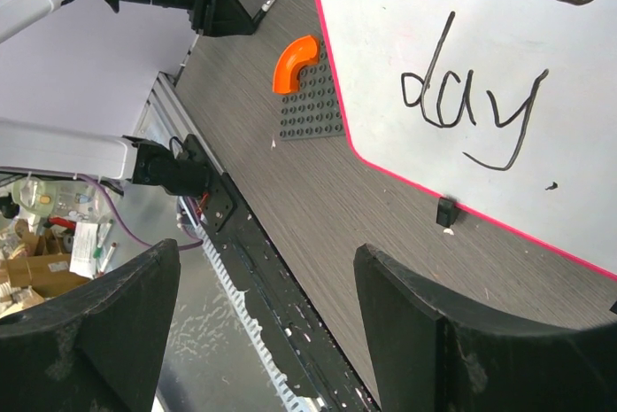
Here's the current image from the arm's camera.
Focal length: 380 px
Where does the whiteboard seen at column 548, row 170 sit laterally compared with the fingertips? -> 7.3 in to the right
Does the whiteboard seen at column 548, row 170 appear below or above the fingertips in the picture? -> above
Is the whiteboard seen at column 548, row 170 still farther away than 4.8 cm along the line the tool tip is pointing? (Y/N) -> Y
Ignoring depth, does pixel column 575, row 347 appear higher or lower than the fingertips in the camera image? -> lower
